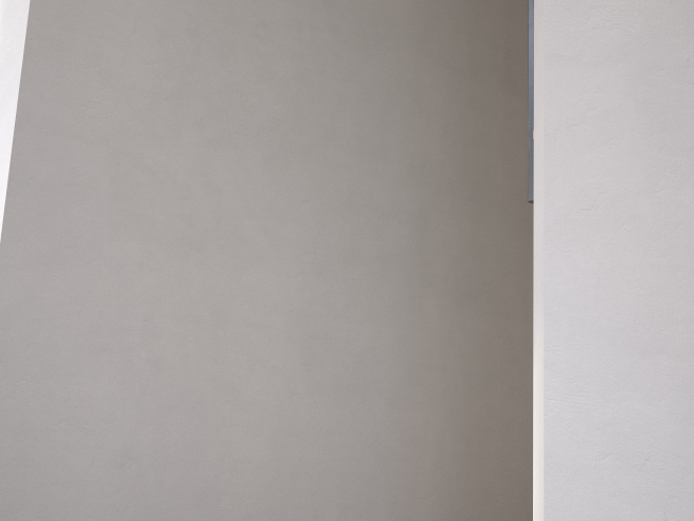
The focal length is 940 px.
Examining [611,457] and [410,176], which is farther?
[410,176]

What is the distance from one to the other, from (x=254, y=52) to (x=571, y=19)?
1349 millimetres

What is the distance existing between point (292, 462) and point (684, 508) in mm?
1455

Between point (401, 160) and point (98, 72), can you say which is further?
point (401, 160)

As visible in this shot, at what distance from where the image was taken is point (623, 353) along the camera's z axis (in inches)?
71.4

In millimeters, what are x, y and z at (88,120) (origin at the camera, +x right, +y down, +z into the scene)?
(-731, -396, 2609)

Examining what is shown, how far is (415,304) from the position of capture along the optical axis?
341 cm

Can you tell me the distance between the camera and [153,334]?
2.68 meters

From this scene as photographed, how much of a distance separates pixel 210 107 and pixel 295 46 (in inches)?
17.3

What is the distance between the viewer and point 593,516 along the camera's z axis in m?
1.76

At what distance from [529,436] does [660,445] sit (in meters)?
2.02

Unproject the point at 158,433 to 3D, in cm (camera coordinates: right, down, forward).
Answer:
(-54, 49, 266)

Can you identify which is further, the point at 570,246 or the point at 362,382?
the point at 362,382

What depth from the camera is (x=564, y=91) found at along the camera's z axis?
1.91 metres

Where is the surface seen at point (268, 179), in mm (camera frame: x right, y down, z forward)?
(-254, -261, 3021)

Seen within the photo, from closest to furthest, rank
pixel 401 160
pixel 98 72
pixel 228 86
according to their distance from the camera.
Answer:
pixel 98 72
pixel 228 86
pixel 401 160

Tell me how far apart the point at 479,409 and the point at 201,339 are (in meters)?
1.26

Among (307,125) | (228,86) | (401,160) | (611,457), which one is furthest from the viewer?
(401,160)

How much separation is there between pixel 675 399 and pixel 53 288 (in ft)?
5.16

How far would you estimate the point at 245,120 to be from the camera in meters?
2.98

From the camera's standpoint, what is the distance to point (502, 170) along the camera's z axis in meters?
3.83

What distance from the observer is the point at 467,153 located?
3697 mm

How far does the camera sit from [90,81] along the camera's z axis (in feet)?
8.61
